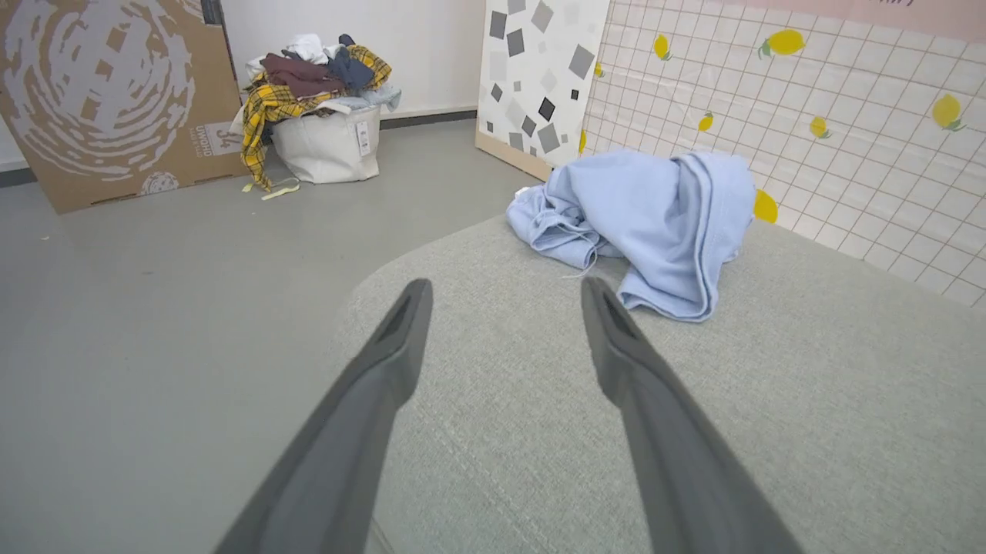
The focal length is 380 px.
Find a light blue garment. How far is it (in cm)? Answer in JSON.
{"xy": [632, 205], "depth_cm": 33.0}
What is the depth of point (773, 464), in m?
0.20
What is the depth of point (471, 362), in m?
0.26
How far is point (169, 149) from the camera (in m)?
1.09
